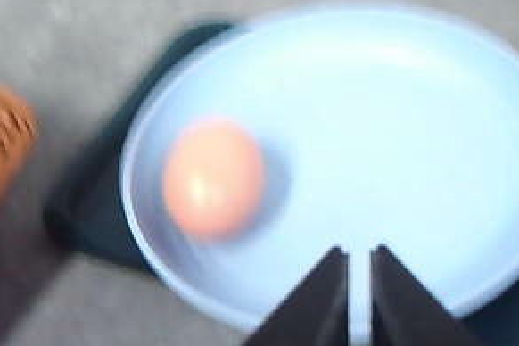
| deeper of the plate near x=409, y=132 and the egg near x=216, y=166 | the plate |
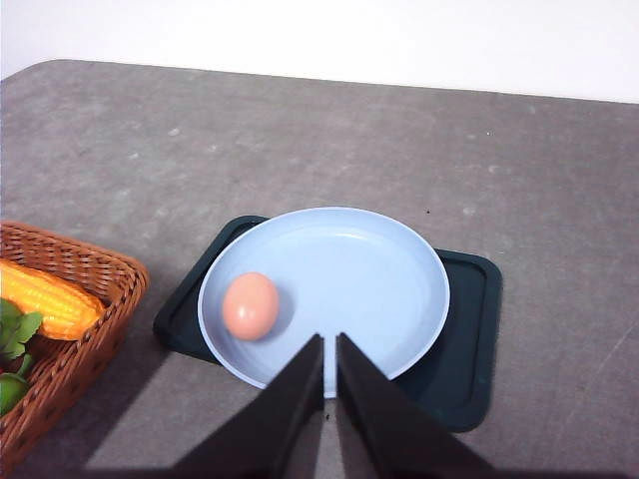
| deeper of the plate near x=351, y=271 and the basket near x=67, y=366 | the plate |
